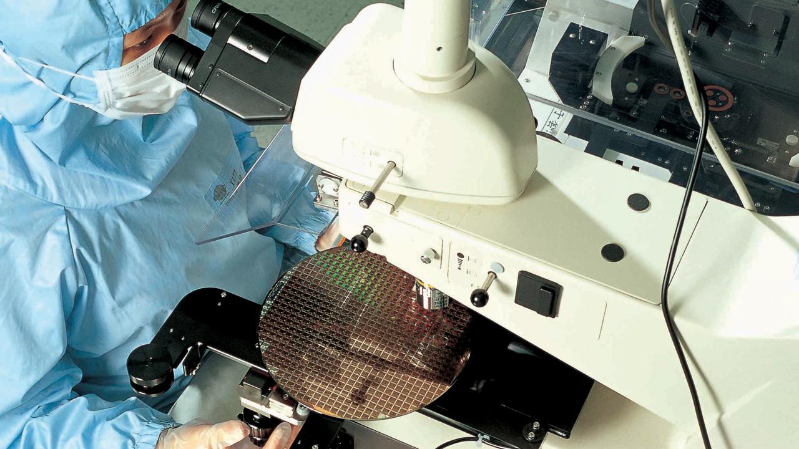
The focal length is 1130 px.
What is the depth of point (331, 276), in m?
1.173
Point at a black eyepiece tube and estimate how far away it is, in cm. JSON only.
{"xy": [177, 58], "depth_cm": 103.6}
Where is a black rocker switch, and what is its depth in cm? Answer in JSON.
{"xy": [538, 294], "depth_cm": 97.5}
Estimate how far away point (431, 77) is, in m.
0.929
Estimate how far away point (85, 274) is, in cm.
140.0
